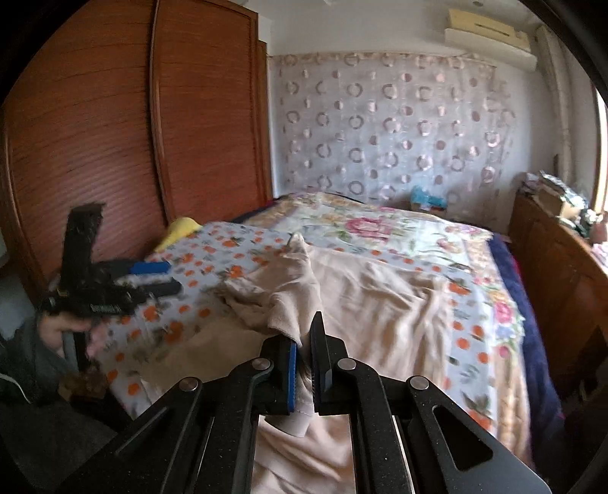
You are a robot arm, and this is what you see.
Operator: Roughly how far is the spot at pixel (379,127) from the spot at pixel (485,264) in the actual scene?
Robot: Approx. 1.447 metres
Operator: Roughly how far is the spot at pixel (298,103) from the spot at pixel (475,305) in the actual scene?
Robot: Approx. 2.225 metres
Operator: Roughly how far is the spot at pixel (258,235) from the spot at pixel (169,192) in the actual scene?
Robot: Approx. 0.590 metres
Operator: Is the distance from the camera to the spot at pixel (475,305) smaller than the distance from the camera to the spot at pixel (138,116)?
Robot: Yes
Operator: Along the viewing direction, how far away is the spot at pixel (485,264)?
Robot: Approx. 0.867 metres
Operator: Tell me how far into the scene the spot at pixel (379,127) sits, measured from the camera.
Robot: Approx. 1.707 metres
